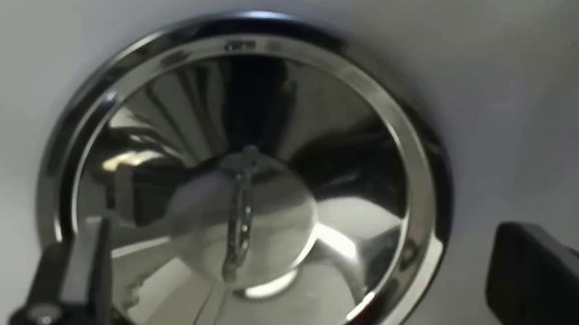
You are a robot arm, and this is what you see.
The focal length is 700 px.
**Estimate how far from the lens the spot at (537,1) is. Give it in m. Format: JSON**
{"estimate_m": 0.17}

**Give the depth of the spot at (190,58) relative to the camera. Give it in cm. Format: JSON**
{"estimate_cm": 16}

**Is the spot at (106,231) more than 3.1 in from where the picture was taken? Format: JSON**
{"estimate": true}

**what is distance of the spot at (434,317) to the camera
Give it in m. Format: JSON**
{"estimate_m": 0.19}

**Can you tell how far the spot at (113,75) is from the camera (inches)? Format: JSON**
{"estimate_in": 6}

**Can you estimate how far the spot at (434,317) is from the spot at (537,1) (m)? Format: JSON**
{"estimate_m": 0.08}

